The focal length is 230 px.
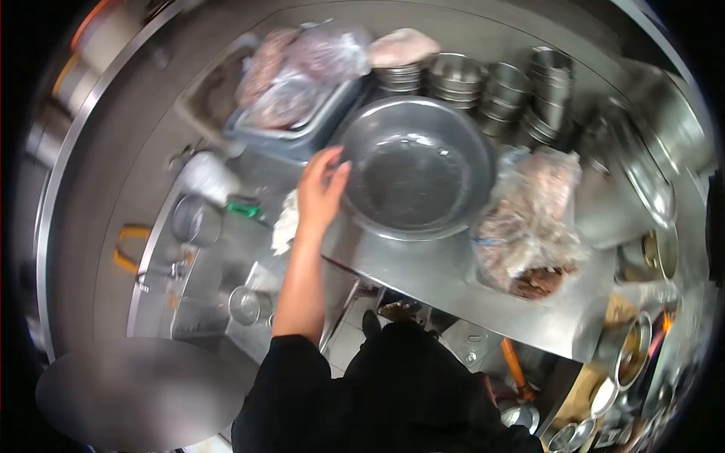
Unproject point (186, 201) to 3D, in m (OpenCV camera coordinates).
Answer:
(-0.694, -0.105, 0.663)

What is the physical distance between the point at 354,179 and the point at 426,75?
0.353 metres

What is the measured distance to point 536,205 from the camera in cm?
36.3

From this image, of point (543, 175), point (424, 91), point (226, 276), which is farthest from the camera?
point (226, 276)

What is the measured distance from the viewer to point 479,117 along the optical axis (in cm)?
62.7

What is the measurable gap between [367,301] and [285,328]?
1084mm

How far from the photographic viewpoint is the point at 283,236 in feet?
1.970

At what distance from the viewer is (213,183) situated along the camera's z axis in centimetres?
59.1

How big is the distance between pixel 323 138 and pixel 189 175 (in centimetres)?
44.1

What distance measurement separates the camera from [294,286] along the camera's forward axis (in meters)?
0.367

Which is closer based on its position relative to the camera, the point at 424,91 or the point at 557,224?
the point at 557,224

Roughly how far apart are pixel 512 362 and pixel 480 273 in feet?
3.145

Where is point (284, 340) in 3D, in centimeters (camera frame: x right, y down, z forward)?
(-14.7, 18.7, 33.7)

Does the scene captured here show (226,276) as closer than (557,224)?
No

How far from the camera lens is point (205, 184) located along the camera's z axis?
56.9 cm

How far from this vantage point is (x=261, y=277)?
102.9cm

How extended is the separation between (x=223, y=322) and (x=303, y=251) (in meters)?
0.893

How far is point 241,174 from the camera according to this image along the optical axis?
2.382 ft

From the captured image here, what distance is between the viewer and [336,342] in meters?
1.365

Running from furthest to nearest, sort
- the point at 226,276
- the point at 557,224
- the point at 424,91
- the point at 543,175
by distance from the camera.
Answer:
1. the point at 226,276
2. the point at 424,91
3. the point at 543,175
4. the point at 557,224

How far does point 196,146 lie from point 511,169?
0.978 metres

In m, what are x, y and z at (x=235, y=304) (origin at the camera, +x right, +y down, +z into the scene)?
(-0.610, 0.338, 0.867)

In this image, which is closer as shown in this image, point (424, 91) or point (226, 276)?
point (424, 91)
